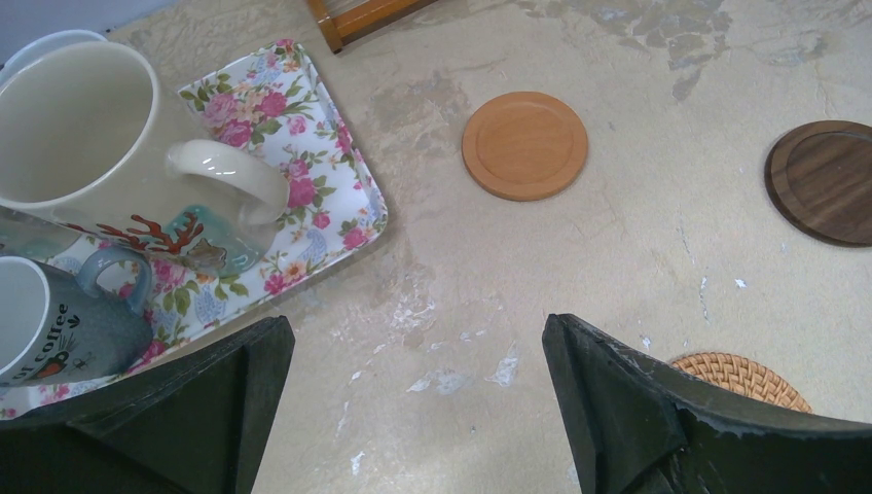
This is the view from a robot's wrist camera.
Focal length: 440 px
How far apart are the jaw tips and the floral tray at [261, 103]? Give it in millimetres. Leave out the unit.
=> 304
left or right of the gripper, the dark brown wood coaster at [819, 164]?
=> right
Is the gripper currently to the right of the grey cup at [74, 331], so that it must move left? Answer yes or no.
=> yes
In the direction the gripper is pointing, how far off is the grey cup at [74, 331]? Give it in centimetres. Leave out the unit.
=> 5.0
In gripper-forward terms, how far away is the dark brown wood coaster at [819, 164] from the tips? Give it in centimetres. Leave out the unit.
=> 15.4
